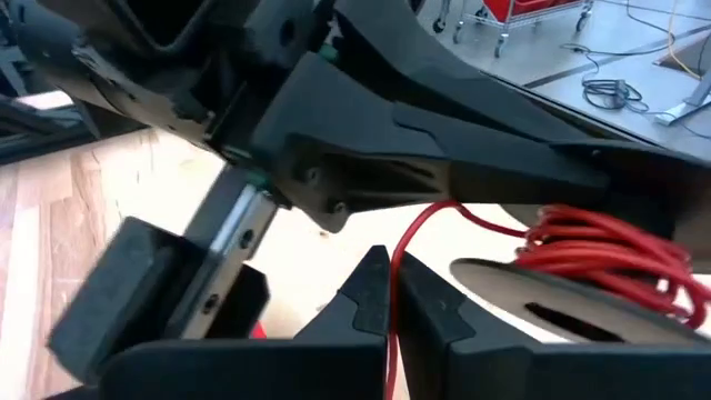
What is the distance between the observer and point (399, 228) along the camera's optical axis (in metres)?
0.298

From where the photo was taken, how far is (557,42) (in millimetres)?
2923

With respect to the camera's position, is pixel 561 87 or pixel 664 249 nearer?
pixel 664 249

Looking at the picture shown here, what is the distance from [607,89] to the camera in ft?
7.305

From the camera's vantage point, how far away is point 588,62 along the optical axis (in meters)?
2.602

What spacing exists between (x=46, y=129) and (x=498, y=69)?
2.672 metres

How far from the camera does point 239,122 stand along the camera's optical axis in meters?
0.096

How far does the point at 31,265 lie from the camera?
0.270 metres

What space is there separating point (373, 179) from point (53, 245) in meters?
0.306

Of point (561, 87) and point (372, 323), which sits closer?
point (372, 323)

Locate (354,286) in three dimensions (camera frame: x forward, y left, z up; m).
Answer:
(0.079, 0.001, -0.018)

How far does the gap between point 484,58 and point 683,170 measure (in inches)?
115.25

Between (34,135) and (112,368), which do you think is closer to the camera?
(112,368)

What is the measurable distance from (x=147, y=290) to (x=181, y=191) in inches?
11.04

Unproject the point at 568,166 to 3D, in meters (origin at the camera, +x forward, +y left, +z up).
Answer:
(0.084, -0.050, 0.008)

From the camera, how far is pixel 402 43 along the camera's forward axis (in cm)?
9.7

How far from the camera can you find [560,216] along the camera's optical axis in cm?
9.0

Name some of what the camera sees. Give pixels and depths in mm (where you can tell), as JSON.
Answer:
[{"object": "red cord", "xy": [393, 298]}, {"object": "black round puck", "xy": [533, 293], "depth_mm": 86}]
